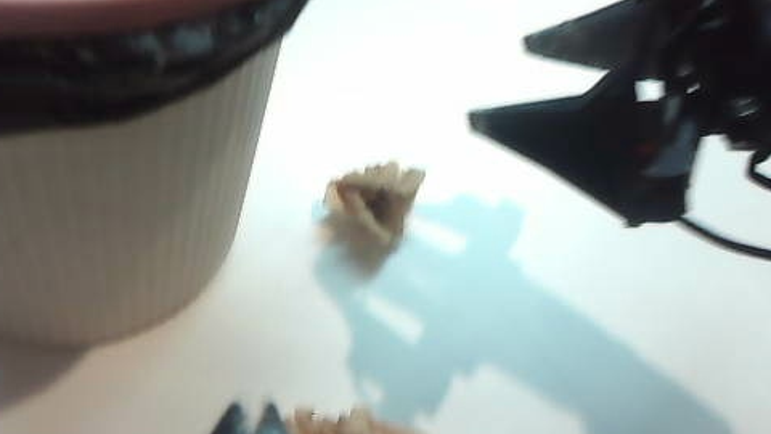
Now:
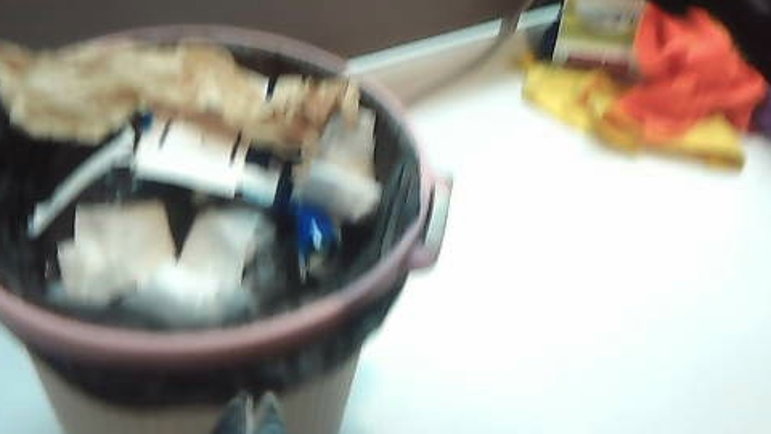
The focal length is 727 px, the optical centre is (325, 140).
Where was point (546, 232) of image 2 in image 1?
[469, 32]
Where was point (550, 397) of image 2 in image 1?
[471, 190]
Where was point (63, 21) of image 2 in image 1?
out of view
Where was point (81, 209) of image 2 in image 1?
out of view
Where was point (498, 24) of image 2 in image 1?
out of view
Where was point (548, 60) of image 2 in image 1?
out of view
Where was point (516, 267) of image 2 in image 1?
[437, 66]
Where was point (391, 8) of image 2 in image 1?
out of view
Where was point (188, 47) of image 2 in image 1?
out of view
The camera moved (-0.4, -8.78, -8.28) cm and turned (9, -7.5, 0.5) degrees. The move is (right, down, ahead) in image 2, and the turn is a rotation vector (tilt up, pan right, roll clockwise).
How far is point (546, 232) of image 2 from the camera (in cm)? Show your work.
In image 1: (469, 32)
Lens distortion: small
Corrected for the turn = (469, 32) rotated by (-9, 7.5, -0.5) degrees = (569, 144)
Parallax in y = 144 - 232 = -88 px
Pixels from centre = 144 - 140 = 4 px
Depth = (focal length * move down - pixels from centre * move ahead) / parallax = (727 * (-8.78) - 4 * (-8.28)) / (-88) = (-6383.06 - (-33.12)) / (-88) = -6349.94 / (-88) = 72.2 cm
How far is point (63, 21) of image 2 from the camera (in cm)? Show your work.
In image 1: out of view, so can't triangulate
Estimated depth ≈ 66.8 cm
